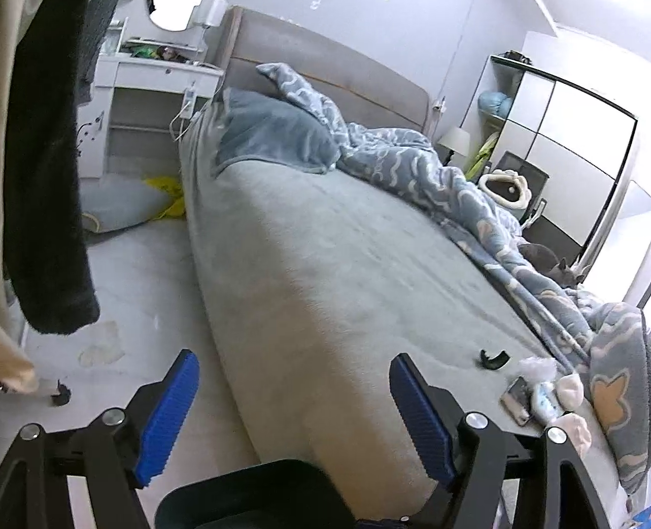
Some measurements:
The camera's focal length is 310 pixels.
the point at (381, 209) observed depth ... 86 cm.
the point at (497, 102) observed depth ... 223 cm.
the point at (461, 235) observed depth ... 89 cm.
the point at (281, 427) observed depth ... 42 cm.
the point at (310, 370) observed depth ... 39 cm.
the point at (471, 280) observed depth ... 68 cm.
